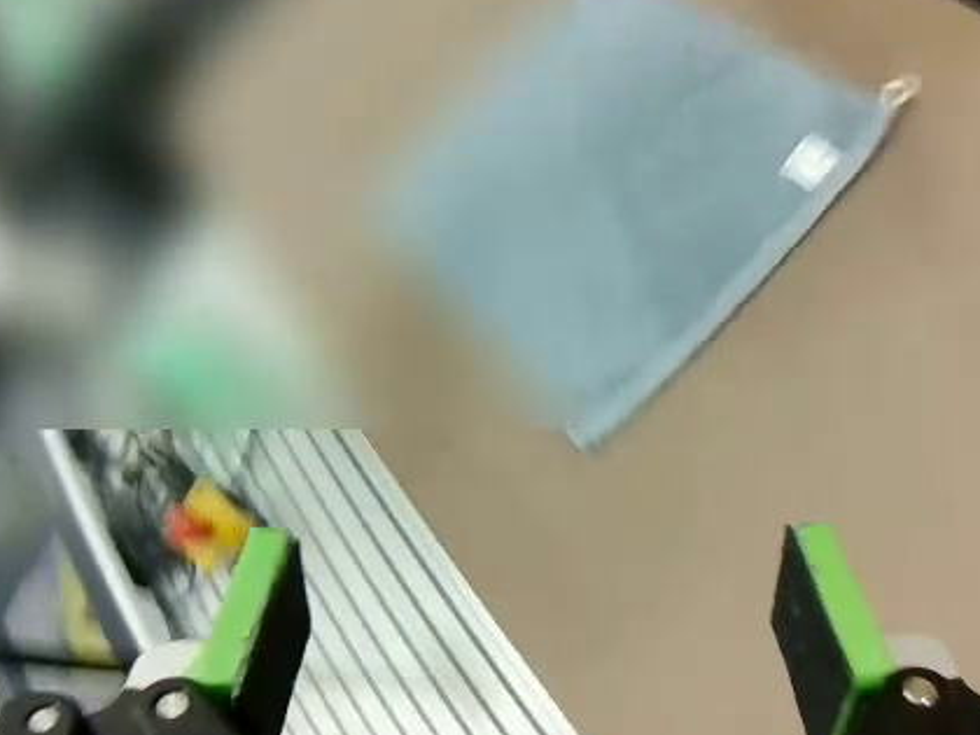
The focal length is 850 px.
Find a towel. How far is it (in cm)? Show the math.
Location: (640, 190)
Edges: (478, 332), (756, 38)
Span in the image = √((756 - 478)² + (332 - 38)²) = 405 px
True span ≈ 33.3 cm
Distance = focal length × true span / span in the image = 850 × 33.3 / 405 = 69.9 cm
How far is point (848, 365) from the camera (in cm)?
53.8
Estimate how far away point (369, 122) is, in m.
0.84
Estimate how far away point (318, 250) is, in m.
0.81
